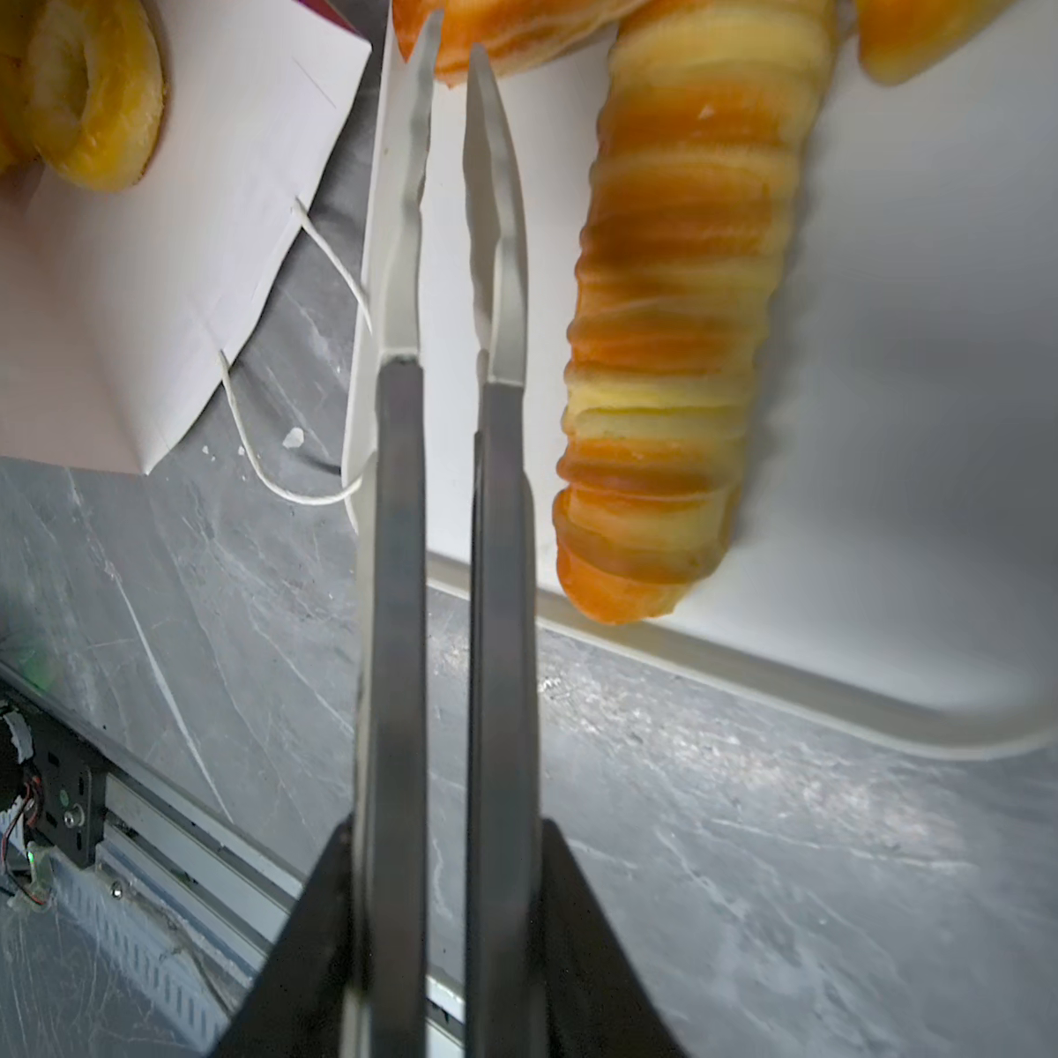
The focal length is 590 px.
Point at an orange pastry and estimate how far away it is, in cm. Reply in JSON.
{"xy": [718, 68], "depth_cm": 13.9}
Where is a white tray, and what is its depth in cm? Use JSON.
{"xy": [1006, 346], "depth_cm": 13.9}
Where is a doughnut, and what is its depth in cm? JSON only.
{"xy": [89, 68], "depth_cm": 28.2}
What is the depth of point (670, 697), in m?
0.187
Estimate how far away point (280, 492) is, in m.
0.271
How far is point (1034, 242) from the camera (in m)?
0.135
